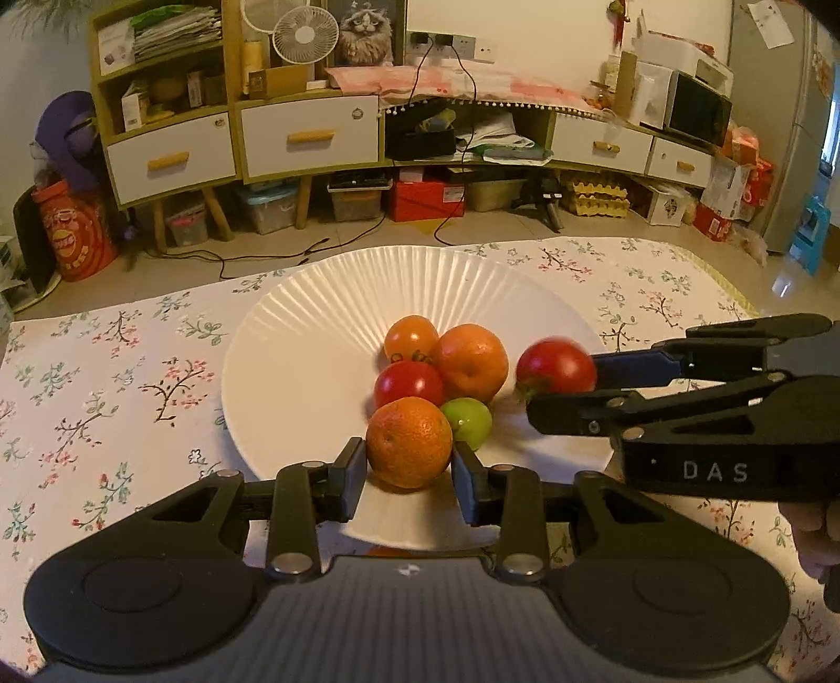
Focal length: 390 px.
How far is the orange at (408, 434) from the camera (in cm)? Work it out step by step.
Real size ≈ 3.8 cm
Edge pixels: (405, 397), (414, 489)
Apparent size = sqrt((414 - 405)^2 + (489 - 397)^2) = 92 px
Distance from the camera = focal length * real size / apparent size = 390 * 3.8 / 92 = 16.1 cm
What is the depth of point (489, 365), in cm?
20.0
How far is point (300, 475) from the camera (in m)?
0.096
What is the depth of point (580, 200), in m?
1.200
